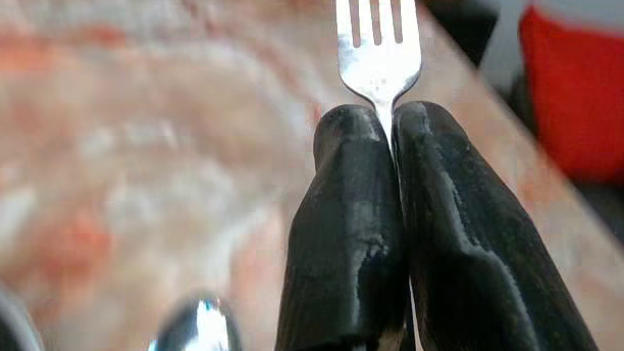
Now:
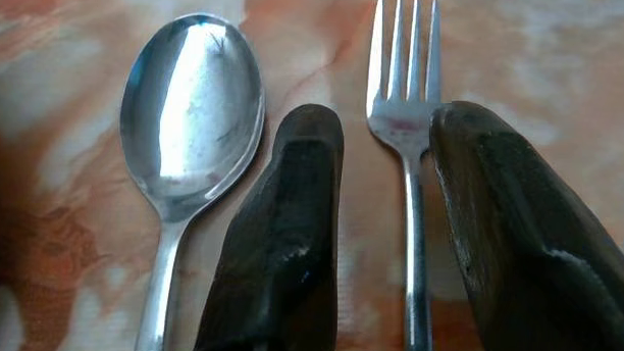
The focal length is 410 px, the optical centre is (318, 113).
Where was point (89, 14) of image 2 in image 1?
[115, 282]
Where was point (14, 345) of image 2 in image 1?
out of view
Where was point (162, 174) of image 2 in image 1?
out of view
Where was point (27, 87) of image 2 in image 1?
out of view
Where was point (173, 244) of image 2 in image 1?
out of view
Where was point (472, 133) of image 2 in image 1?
on the gripper
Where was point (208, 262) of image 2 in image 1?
out of view
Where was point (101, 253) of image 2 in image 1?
out of view
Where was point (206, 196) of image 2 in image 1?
out of view
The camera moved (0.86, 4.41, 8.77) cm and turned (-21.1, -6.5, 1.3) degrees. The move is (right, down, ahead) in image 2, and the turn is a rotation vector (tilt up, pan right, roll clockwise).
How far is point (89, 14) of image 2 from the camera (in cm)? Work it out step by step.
In image 1: (115, 282)
Lens distortion: small
Corrected for the turn = (115, 282) rotated by (21.1, 6.5, -1.3) degrees = (185, 122)
Shift in y = 122 - 14 = 108 px
Pixels from centre = 122 - 113 = 9 px
Depth = (focal length · move down - pixels from centre · move ahead) / shift = (410 · 4.41 - 9 · 8.77) / 108 = (1808.1 - 78.93) / 108 = 1729.17 / 108 = 16.0 cm
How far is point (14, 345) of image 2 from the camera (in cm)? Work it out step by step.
In image 1: out of view, so can't triangulate
Estimated depth ≈ 9.5 cm
